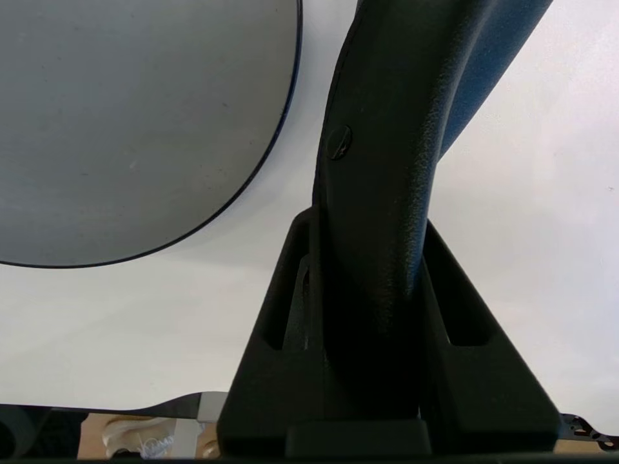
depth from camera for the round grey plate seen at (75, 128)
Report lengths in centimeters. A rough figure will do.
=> 19cm from the camera.
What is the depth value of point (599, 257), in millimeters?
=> Depth: 270mm.
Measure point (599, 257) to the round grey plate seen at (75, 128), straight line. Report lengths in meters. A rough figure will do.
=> They're about 0.32m apart.
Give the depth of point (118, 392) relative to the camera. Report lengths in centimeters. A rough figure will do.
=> 27cm or so.
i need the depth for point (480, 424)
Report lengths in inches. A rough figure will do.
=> It's 2in away.
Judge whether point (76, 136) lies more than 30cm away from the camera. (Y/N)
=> N.
